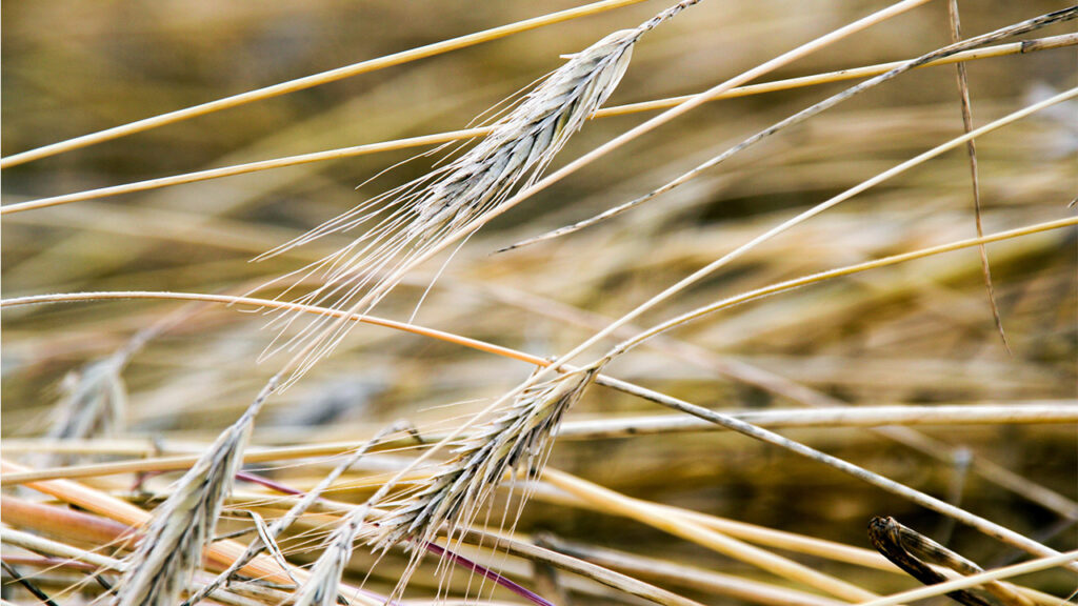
Question: Would the wheat ear located at (186, 520) go between two walls 3.4 cm apart? (Y/N)
Answer: Y.

Question: Could you work out the distance between the wheat ear located at (186, 520) and the curved straw located at (483, 132)? Round it.
Answer: A string stretched from the wheat ear located at (186, 520) to the curved straw located at (483, 132) would measure 15 cm.

Question: Guess how far the curved straw located at (483, 132) is from the lens. Round it.
Answer: Along the camera's viewing axis, the curved straw located at (483, 132) is 31 cm out.

